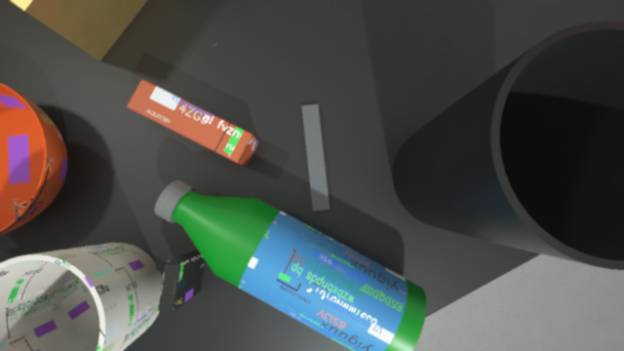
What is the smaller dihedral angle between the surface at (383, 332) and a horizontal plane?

approximately 7 degrees

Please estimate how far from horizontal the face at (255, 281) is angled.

approximately 30 degrees

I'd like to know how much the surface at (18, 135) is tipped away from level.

approximately 0 degrees

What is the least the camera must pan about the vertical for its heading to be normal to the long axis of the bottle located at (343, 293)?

approximately 28 degrees

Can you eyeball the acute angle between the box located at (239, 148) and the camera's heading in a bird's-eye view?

approximately 62 degrees

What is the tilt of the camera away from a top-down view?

approximately 5 degrees

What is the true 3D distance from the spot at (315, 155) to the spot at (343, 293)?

approximately 5 inches

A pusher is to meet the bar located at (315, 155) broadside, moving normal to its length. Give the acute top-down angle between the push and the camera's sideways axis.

approximately 5 degrees

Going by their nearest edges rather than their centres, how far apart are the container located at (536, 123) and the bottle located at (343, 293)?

approximately 2 inches

